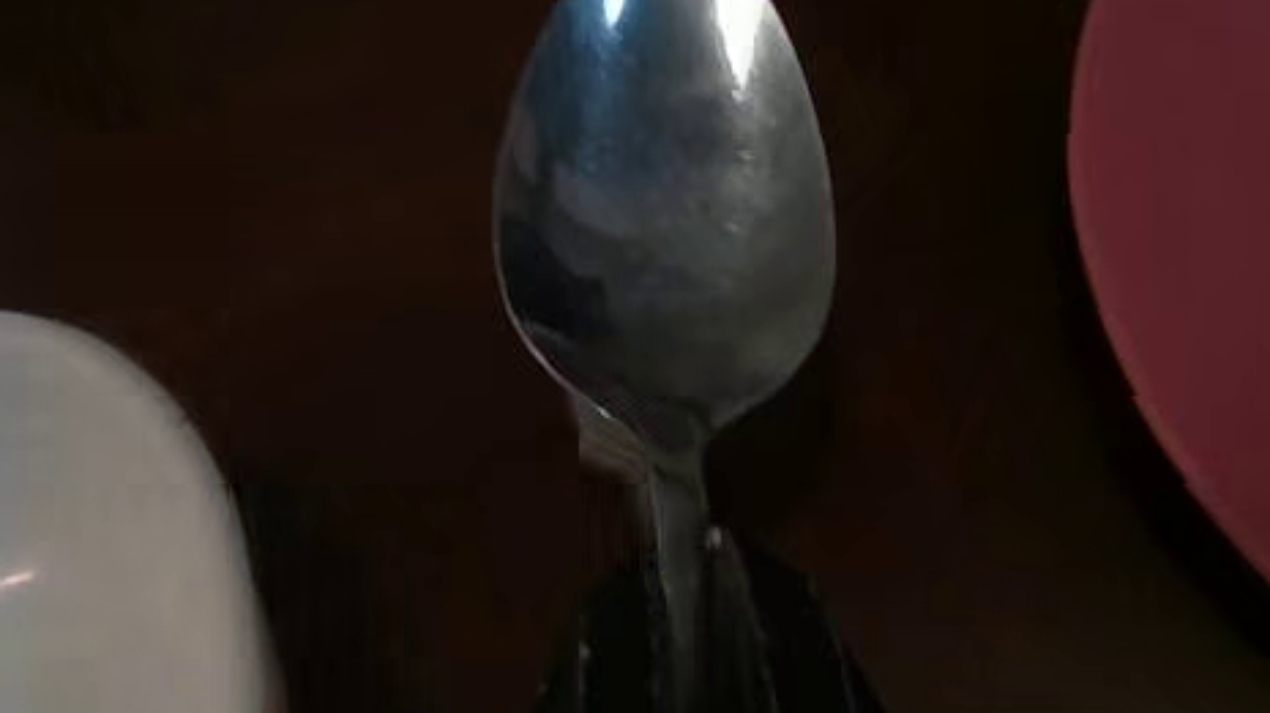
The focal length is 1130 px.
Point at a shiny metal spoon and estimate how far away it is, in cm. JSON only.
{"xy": [662, 178], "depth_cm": 11.8}
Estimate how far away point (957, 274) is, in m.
0.158
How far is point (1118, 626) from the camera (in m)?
0.131
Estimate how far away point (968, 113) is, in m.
0.169
